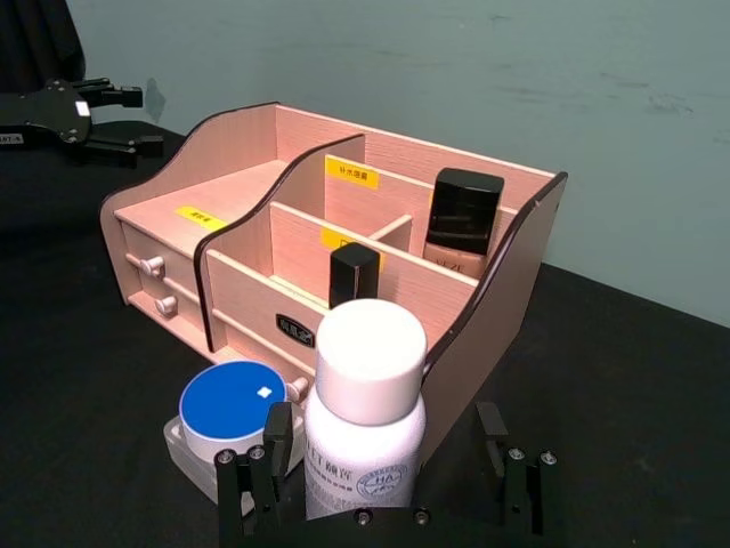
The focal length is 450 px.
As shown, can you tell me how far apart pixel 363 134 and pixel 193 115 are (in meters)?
0.494

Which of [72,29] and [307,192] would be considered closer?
[307,192]

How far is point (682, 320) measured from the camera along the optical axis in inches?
15.43

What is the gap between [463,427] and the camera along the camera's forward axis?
0.287 metres

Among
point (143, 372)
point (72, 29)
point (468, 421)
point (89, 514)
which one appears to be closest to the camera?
point (89, 514)

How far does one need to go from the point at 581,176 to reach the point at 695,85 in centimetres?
10.9

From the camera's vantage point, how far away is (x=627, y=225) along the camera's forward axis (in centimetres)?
42.3

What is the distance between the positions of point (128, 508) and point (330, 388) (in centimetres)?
17.1

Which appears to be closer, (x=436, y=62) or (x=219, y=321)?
(x=219, y=321)

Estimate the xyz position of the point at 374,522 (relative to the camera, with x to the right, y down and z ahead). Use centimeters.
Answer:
(0.3, 5.7, 10.3)

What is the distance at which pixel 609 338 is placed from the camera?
0.368 meters

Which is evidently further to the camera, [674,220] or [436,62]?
[436,62]

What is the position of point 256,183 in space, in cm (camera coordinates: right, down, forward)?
(-9.4, -8.1, 39.7)

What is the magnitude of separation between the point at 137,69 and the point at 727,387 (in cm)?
93.0

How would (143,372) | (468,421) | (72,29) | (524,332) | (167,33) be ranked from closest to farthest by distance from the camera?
(468,421)
(143,372)
(524,332)
(167,33)
(72,29)

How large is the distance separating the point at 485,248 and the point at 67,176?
0.584 m

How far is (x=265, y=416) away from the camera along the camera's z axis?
220 millimetres

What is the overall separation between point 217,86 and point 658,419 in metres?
0.691

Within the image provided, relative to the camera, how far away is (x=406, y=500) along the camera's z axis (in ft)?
0.557

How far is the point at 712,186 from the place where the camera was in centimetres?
37.3

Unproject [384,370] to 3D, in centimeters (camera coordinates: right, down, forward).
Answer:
(0.7, 2.8, 13.1)

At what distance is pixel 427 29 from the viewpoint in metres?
0.460

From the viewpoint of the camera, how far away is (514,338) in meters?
0.363
